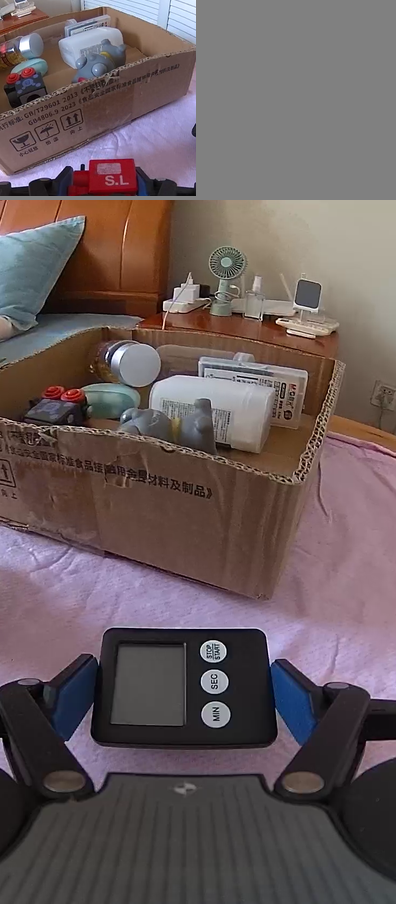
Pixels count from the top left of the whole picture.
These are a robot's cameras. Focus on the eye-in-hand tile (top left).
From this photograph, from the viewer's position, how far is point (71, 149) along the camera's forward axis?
0.191 m

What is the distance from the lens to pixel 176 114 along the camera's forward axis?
229 millimetres

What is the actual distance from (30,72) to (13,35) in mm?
144

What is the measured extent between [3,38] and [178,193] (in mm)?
355

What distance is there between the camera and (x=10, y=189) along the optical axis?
0.262 ft

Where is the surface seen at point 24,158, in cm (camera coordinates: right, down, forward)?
(-7.1, 5.7, 16.6)

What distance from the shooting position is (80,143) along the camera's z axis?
0.193 m

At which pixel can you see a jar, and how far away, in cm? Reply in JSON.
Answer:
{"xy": [17, 52], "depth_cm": 27.0}

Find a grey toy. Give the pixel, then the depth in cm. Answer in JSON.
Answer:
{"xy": [98, 65], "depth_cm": 21.7}

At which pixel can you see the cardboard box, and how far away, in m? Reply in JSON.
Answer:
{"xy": [105, 108], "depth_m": 0.180}

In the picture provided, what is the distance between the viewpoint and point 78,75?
0.764ft

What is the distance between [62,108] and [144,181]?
0.087 metres

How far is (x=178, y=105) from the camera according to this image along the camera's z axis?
0.240 m

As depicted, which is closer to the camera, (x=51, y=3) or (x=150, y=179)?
(x=150, y=179)

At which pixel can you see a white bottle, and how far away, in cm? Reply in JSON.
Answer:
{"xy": [90, 42], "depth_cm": 26.3}

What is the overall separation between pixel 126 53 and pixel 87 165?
19.9 cm

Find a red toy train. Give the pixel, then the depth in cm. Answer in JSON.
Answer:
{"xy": [105, 191], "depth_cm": 11.4}

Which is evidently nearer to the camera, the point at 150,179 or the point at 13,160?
the point at 150,179

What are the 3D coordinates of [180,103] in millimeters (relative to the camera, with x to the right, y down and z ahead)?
(114, 4, 244)

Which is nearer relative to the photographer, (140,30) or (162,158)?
(162,158)

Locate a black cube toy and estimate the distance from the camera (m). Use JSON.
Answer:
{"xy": [24, 87], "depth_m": 0.211}

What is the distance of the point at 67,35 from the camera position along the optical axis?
0.300 metres

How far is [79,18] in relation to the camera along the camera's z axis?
361 millimetres
